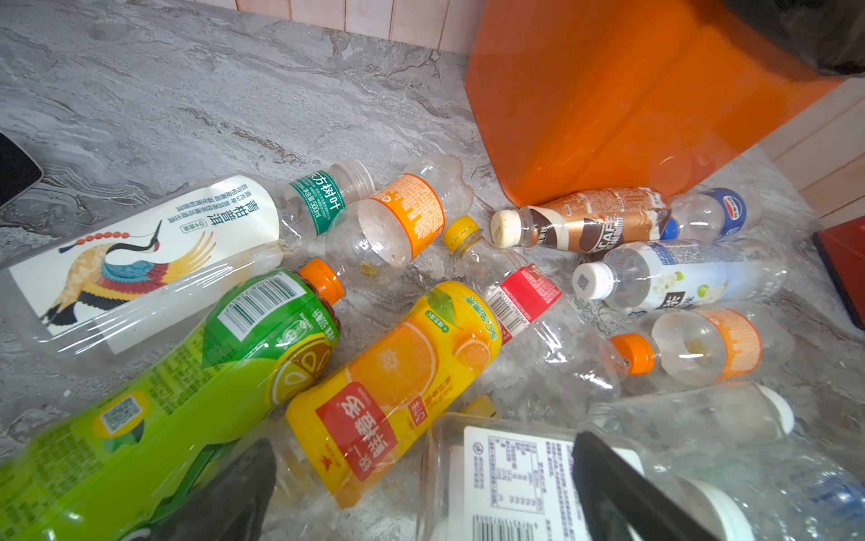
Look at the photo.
Sideways adjustment for the yellow orange-juice bottle at x=358, y=419? -> 3.0 cm to the left, more or less.
With depth held fixed, what translation aligns the gripper with the green bottle at x=103, y=476? -> 12.1 cm to the left and 2.7 cm down should do it.
From where this photo was taken, how far away is the green bottle at x=103, y=476? -> I'd say 11.5 cm.
